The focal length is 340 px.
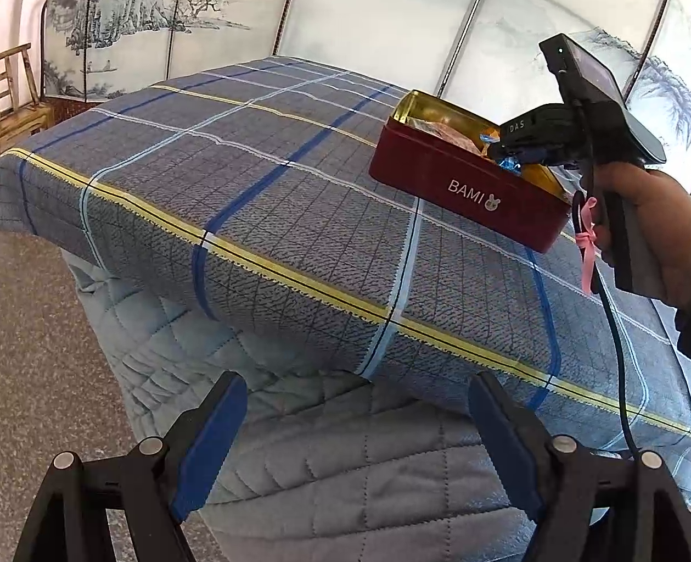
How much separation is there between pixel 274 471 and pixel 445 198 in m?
0.265

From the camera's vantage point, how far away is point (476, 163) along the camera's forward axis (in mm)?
233

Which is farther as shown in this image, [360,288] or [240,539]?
[240,539]

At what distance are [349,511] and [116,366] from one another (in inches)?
16.07

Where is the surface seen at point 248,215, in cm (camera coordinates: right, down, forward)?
(-5.5, -3.8, 18.6)

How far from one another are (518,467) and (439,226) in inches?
7.67

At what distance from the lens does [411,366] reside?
0.172 metres

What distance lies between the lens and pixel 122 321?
0.898ft

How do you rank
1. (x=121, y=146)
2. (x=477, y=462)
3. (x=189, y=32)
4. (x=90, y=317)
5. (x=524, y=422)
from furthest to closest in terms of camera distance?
(x=189, y=32) → (x=90, y=317) → (x=121, y=146) → (x=477, y=462) → (x=524, y=422)

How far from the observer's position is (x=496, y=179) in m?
0.234

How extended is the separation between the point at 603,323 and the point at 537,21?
862 mm

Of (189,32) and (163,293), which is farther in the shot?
(189,32)

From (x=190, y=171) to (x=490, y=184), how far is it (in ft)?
0.726

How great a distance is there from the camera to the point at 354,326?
168mm

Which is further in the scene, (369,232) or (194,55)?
(194,55)

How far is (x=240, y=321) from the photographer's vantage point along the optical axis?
0.181 metres

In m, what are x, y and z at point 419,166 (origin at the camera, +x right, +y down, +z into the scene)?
(0.057, -0.089, 0.247)

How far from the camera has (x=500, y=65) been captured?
0.705 metres

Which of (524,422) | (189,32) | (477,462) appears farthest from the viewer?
(189,32)

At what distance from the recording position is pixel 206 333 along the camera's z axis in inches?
10.40

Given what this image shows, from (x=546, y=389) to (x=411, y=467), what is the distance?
3.64 inches

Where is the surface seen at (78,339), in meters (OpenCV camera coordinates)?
(-0.715, 0.152, 0.686)

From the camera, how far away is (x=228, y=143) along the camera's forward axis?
0.249m
